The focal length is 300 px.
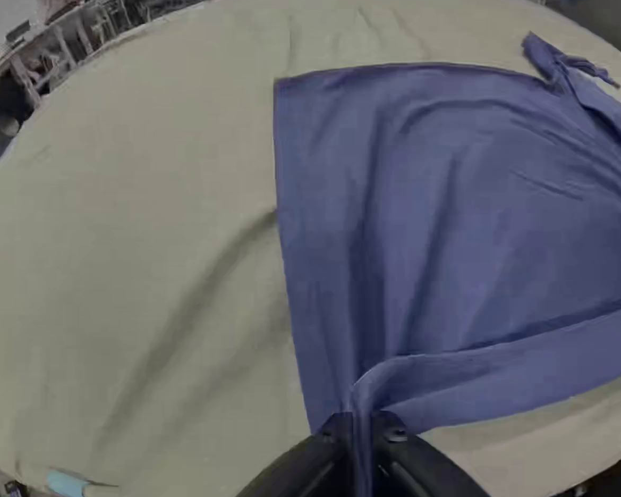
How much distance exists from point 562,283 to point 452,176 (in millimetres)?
123

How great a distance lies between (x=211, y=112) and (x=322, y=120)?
0.449 feet

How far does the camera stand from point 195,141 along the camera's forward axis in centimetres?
29.2

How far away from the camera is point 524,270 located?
179 millimetres

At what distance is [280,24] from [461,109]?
16.88 inches

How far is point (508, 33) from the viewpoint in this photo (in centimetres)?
44.7

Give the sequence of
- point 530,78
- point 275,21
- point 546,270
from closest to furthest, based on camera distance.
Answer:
1. point 546,270
2. point 530,78
3. point 275,21

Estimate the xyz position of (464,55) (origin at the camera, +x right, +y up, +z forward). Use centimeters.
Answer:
(21.5, 30.1, 36.0)

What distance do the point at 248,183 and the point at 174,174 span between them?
83 millimetres

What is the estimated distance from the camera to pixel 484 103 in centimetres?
27.4

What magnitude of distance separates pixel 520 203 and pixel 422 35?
0.387m

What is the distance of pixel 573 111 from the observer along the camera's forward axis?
269 millimetres

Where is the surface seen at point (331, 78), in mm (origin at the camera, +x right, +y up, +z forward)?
(18, 191, 307)

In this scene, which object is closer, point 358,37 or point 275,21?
point 358,37

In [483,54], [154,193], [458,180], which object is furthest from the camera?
[483,54]

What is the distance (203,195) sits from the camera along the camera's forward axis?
0.244 meters

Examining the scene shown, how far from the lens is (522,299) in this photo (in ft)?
0.565

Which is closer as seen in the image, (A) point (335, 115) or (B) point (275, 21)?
(A) point (335, 115)

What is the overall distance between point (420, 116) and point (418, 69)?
0.089m

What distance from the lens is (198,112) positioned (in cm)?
32.8

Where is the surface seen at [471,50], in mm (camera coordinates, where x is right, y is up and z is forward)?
(238, 327, 373)

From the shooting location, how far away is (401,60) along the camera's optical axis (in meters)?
0.347

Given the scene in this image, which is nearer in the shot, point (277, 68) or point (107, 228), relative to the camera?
point (107, 228)
